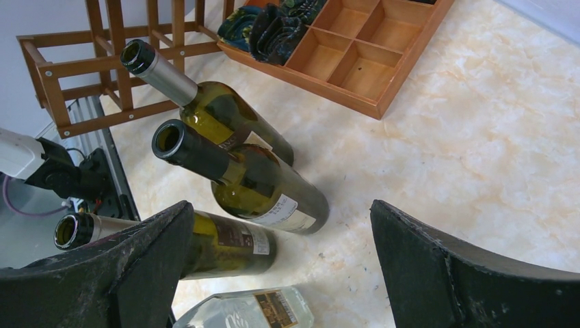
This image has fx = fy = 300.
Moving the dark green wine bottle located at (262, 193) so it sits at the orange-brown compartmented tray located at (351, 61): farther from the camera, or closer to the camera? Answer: farther
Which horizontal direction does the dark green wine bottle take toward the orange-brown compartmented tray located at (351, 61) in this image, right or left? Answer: right
